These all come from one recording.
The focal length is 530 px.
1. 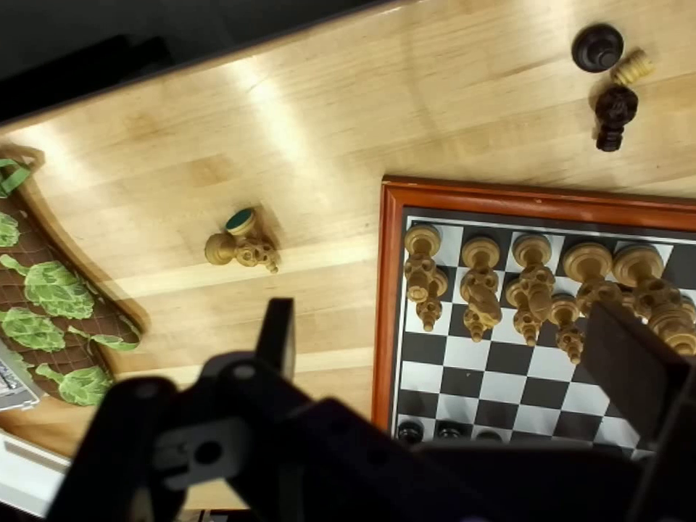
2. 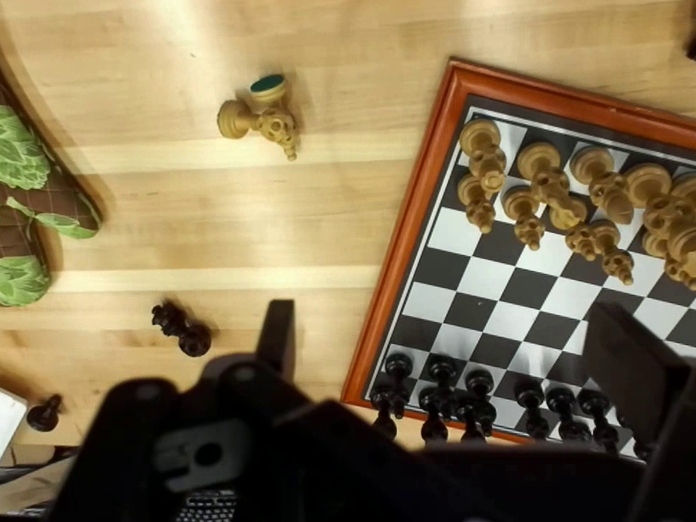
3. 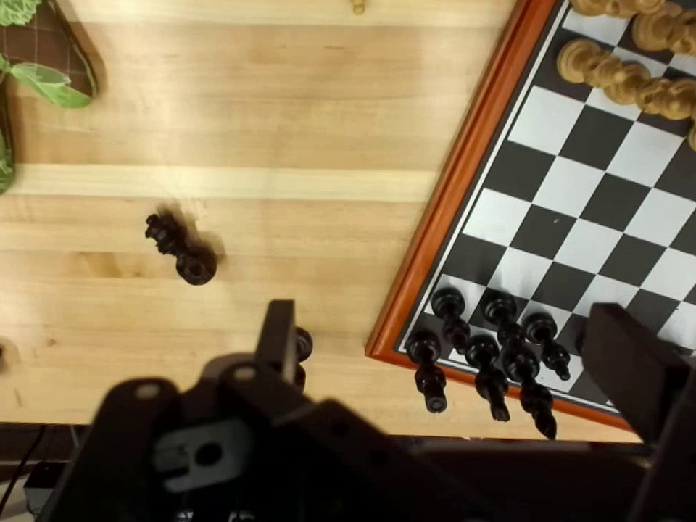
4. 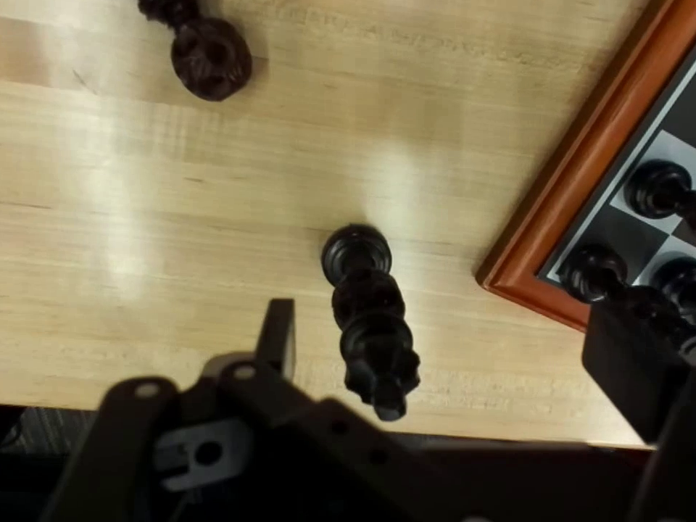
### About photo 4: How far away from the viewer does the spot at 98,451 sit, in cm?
8.9

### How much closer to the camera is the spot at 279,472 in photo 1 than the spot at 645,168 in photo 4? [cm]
15.5

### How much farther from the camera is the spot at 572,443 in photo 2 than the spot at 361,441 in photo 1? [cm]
44.2

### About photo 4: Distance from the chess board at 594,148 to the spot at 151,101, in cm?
20.8

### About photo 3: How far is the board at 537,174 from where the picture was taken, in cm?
39.8

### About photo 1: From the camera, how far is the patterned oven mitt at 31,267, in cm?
55.5

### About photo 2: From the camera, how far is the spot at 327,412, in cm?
9.4

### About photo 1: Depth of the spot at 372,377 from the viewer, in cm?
57.7

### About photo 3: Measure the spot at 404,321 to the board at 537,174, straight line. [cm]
16.2

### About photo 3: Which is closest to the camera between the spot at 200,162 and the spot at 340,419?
spot at 340,419

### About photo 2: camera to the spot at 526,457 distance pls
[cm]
9.3

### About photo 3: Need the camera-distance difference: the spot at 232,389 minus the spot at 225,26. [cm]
-26.9

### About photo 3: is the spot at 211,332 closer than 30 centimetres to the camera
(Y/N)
N

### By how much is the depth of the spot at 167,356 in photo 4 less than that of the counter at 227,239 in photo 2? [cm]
20.4

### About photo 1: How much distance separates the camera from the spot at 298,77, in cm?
40.9

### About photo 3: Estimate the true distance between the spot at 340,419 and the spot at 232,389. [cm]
2.8

